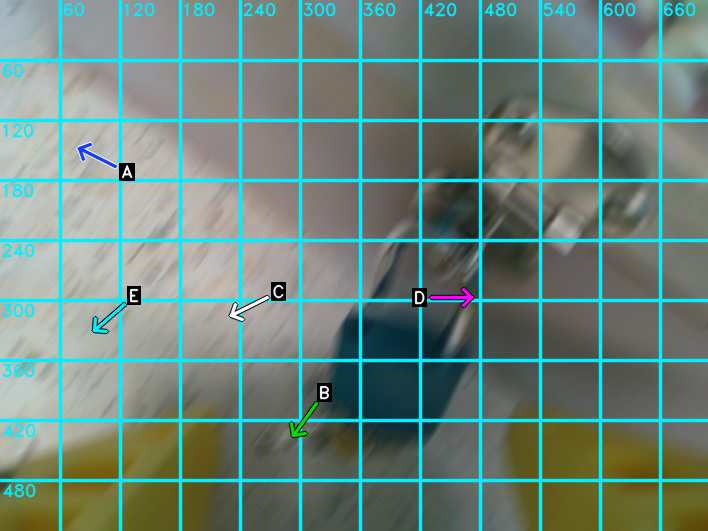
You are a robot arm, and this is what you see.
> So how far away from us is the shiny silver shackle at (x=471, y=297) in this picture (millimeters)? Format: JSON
{"answer_mm": 73}
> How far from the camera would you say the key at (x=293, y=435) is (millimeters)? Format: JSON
{"answer_mm": 106}
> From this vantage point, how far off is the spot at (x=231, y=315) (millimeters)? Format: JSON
{"answer_mm": 110}
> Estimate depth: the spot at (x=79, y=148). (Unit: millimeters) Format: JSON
{"answer_mm": 112}
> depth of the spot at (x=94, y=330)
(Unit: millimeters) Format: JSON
{"answer_mm": 101}
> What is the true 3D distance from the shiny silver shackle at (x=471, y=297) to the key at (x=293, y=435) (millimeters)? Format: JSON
{"answer_mm": 60}
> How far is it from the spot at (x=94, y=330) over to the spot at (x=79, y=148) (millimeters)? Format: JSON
{"answer_mm": 48}
